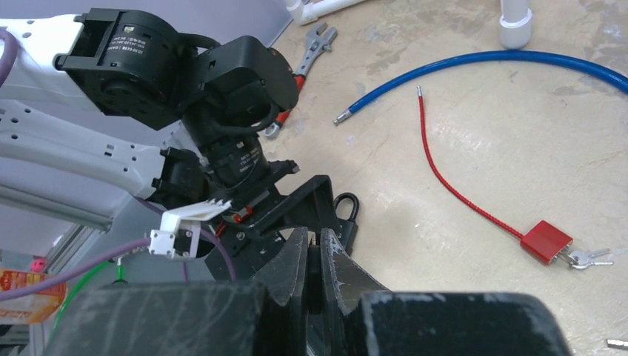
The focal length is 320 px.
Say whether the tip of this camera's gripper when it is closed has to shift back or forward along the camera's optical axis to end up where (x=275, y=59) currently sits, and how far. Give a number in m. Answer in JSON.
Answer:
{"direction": "forward", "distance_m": 0.123}

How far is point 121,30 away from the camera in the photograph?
24.2 centimetres

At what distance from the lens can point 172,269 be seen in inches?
22.59

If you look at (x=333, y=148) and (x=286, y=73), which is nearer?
(x=286, y=73)

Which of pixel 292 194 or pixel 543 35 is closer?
pixel 292 194

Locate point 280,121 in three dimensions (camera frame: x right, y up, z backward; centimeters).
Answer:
(-7.1, 11.0, -58.1)

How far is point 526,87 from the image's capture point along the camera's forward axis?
0.397 metres

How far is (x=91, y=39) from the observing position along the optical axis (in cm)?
25.2

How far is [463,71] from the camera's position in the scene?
1.473 ft

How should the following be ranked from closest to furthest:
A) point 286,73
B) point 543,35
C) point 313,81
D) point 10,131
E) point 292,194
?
point 286,73 → point 292,194 → point 10,131 → point 543,35 → point 313,81

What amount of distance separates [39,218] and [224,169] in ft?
2.773

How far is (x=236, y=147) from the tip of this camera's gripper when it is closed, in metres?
0.186

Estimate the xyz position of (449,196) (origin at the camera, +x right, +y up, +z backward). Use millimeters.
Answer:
(159, -17, -394)

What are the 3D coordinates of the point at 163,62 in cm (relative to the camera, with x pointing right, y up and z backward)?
(-12.2, 9.3, -24.9)

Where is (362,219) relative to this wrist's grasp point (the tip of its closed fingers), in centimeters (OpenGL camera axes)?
(6.0, -2.5, -29.1)

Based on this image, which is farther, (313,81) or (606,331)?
(313,81)

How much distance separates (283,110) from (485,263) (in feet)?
0.881

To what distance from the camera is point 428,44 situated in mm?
497

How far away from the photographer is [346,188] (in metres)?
0.469

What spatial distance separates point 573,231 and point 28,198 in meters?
0.868

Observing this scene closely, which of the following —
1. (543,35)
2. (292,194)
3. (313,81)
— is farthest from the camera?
(313,81)

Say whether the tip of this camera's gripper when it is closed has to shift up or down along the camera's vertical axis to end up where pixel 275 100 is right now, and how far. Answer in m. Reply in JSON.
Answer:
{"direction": "up", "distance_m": 0.094}

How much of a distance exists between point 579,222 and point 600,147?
0.282ft

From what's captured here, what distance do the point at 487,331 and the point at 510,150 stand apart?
1.348ft

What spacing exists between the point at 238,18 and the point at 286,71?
514 millimetres

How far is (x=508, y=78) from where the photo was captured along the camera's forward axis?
41.3 centimetres

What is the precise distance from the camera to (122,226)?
0.704 meters
